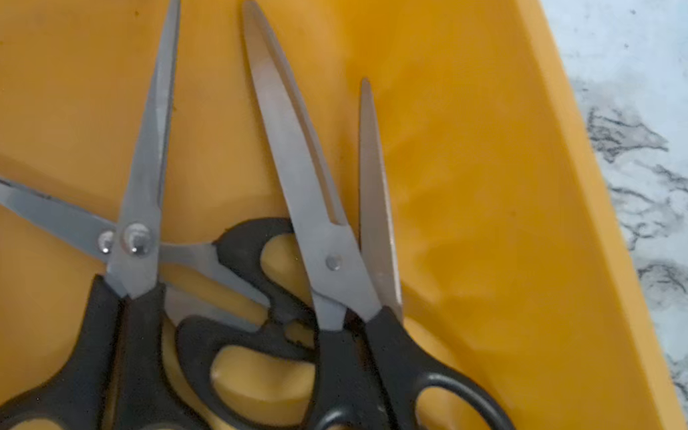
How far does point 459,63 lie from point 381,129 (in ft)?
0.120

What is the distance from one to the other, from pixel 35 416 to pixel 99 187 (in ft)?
0.193

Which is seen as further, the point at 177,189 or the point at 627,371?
the point at 177,189

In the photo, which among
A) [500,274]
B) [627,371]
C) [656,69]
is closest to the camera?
[627,371]

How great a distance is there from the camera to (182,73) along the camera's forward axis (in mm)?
133

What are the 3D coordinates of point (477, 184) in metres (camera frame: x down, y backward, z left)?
(-0.007, -0.122, -0.033)

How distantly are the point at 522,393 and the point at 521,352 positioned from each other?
1.1 cm

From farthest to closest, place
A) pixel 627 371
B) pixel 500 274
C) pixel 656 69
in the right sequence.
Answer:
pixel 656 69 → pixel 500 274 → pixel 627 371

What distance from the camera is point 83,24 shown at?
0.124 metres

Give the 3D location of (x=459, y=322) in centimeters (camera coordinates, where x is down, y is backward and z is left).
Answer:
(3.0, -13.9, -3.4)

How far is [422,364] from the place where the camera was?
120 mm

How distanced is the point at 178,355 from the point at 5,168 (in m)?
0.068

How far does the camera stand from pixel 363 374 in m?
0.119

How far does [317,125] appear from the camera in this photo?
146mm

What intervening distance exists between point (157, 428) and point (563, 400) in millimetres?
102

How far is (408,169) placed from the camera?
143mm

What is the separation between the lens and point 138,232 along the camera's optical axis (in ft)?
0.383

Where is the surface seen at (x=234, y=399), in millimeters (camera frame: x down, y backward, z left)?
(51, -128, 33)

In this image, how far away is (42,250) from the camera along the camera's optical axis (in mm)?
114

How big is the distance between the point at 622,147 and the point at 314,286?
0.471 ft

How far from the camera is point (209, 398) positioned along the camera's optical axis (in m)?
0.123

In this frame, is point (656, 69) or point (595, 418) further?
point (656, 69)
